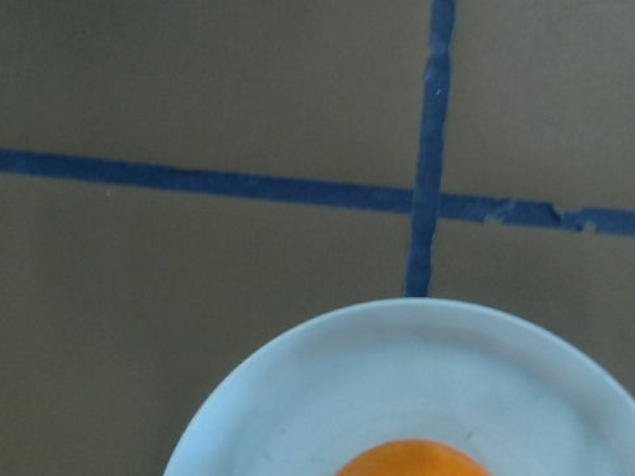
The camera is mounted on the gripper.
Input: How much is the distance from the plate at column 309, row 404 to the spot at column 166, row 12? I need it in centimeters. Digits only.
Output: 17
Input: Can you tell if the spot at column 473, row 363 is closer to the camera than the spot at column 39, row 177? Write 1 for yes and 0 for no.
Output: 1
Input: How far is the spot at column 263, row 174 from where the picture was taken? I need it in centimeters. Digits only.
Output: 24
